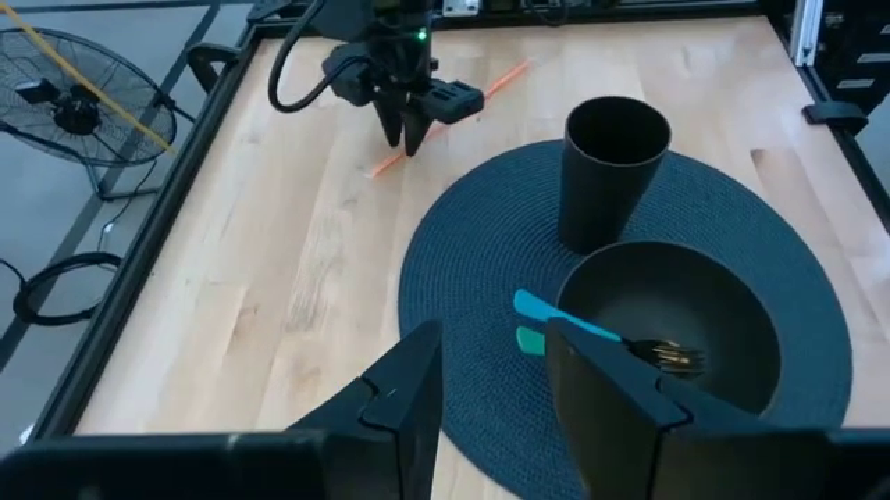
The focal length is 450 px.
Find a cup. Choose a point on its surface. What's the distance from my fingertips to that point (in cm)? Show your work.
Where the fingertips would meet: at (490, 333), depth ≈ 11.0 cm
Cup: at (616, 140), depth ≈ 37.4 cm
Ahead = object depth - fingertip depth = 37.4 - 11.0 = 26.4 cm
Right of the fingertips ≈ 13.0 cm
Down from the fingertips ≈ -11.4 cm
Distance = √(ahead² + right² + down²) = √(26.4² + 13.0² + (-11.4)²) = 31.6 cm
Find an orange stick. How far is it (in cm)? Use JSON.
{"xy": [520, 68], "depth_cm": 59.2}
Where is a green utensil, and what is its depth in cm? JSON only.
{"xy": [530, 339], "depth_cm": 28.8}
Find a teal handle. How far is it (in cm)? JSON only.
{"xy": [530, 306], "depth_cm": 30.6}
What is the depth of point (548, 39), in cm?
62.0
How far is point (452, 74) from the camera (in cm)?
59.9
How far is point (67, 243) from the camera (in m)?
1.658
